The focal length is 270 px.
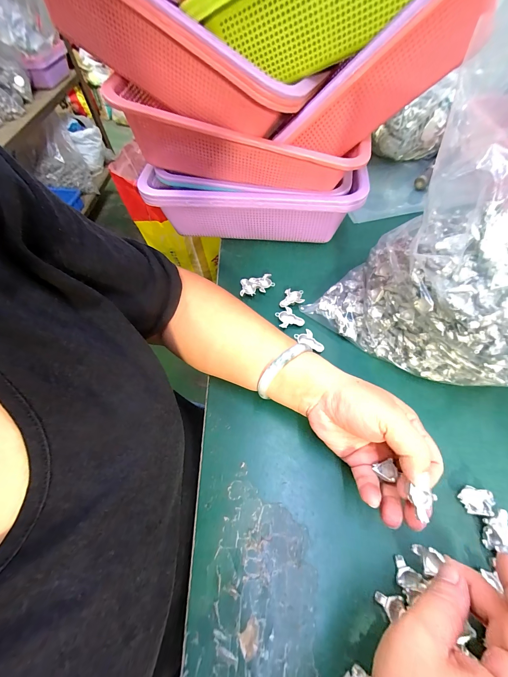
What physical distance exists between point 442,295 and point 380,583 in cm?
23.2

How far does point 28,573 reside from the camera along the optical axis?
0.400 feet

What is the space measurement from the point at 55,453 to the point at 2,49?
5.212ft

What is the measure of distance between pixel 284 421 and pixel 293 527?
90mm

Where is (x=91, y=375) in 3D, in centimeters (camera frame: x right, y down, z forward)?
(-10.1, 2.3, 16.8)

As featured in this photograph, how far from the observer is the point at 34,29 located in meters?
1.012

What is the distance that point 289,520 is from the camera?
23.5 centimetres

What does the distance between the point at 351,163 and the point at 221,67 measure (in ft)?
0.508

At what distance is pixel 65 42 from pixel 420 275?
5.514ft

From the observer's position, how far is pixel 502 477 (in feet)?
0.820

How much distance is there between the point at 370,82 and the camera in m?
0.258

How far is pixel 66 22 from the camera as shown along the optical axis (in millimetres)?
267

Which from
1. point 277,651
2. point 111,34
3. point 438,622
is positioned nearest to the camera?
point 438,622

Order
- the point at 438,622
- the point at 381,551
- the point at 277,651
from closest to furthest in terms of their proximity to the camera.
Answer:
the point at 438,622
the point at 277,651
the point at 381,551

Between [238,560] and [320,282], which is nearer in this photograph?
[238,560]

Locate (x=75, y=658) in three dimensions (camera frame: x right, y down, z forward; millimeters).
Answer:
(-83, 149, 126)

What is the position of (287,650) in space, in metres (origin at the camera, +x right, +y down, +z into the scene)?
(0.024, 0.224, 0.195)

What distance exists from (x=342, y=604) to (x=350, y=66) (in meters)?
0.456

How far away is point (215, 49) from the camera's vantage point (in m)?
0.222

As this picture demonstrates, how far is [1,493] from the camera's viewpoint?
0.429 feet

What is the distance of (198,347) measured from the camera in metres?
0.272

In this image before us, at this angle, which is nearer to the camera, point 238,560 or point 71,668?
point 71,668

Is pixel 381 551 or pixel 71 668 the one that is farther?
pixel 381 551
